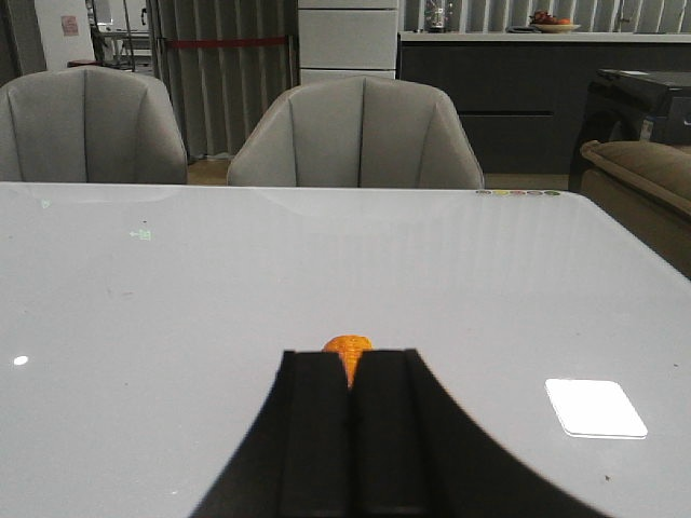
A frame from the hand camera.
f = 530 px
The corn at x=348, y=344 appears at a camera distance of 391mm.
Seen from the camera, the spot at x=188, y=206 lies at a depth of 816mm.
Out of the spot at x=305, y=182 and the spot at x=312, y=216, the one further from the camera is the spot at x=305, y=182.
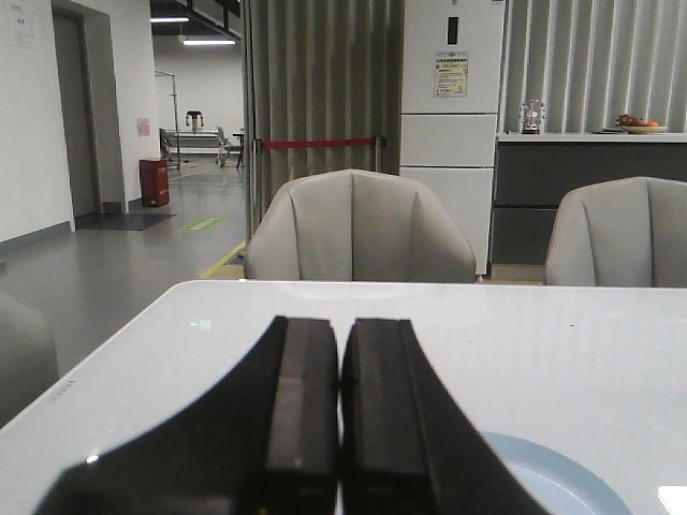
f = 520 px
The spot at x=356, y=486 appears at a camera distance of 70mm.
Seen from the camera, the spot at x=585, y=270 lies at a depth of 1027mm.
Out of the spot at x=114, y=356 and the plate at x=559, y=477, the one further from the camera is the spot at x=114, y=356.
